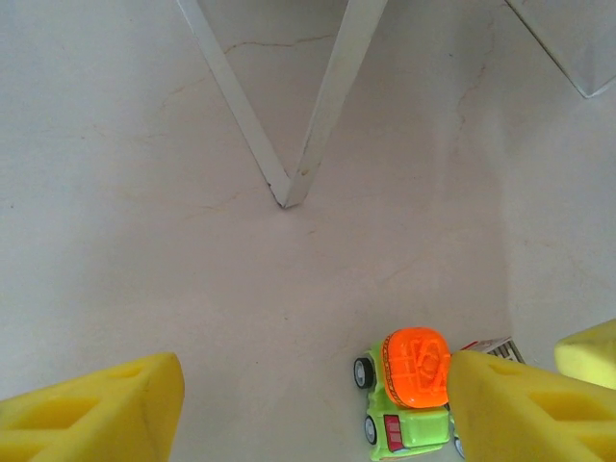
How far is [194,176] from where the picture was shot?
189 mm

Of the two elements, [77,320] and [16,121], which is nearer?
[77,320]

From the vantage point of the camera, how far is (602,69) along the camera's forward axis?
1.078 feet

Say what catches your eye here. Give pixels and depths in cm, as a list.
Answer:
- orange truck (409, 384): 13.9 cm

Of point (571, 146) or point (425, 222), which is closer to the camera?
point (425, 222)

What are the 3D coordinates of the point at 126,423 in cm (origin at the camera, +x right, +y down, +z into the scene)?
(-3.3, 3.5, 6.9)

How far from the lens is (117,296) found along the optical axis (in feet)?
0.517

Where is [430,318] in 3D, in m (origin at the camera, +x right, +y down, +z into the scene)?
(0.062, 0.044, 0.191)

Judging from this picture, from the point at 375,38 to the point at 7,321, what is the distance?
0.268 meters

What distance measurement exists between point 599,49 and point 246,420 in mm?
422

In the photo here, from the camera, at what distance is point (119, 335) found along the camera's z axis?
152 millimetres

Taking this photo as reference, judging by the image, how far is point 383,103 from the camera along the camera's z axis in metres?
0.244

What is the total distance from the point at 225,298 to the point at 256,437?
0.058 metres

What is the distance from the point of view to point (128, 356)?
0.150 m

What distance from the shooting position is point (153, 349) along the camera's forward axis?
153 mm

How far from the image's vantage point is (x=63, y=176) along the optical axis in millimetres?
172

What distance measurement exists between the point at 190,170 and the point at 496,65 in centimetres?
25.0

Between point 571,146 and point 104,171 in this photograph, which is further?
point 571,146
